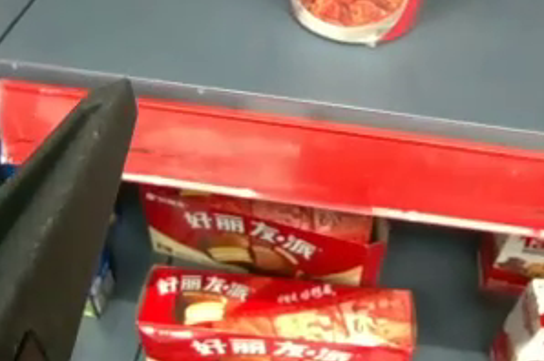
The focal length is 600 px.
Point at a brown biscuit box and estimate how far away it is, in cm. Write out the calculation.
Location: (241, 330)
Opposite edges: (137, 320), (413, 348)
Apparent span = √((413 − 137)² + (348 − 320)²) = 277 px
True span ≈ 24.0 cm
Distance from the camera = focal length × true span / apparent span = 600 × 24.0 / 277 = 52.0 cm
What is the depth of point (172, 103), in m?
0.274
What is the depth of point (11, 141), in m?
0.284
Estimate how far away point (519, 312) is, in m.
0.566
